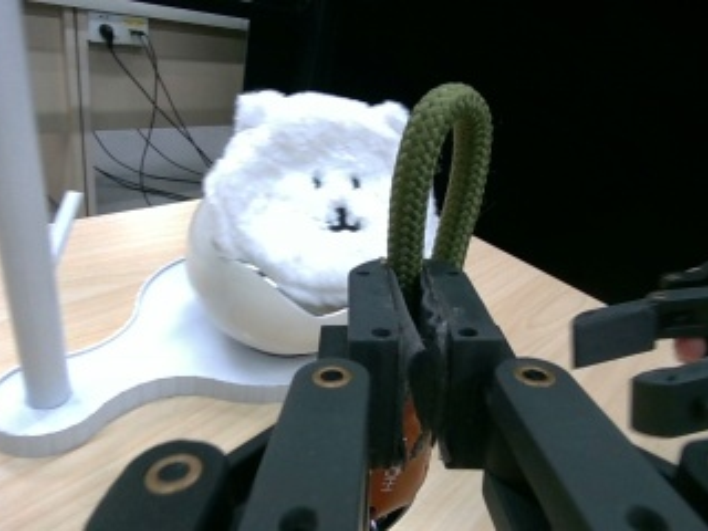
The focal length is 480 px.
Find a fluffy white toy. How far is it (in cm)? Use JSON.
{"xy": [290, 217], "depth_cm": 27.8}
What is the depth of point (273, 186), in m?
0.276
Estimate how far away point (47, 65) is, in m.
1.357
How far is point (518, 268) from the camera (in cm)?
54.9
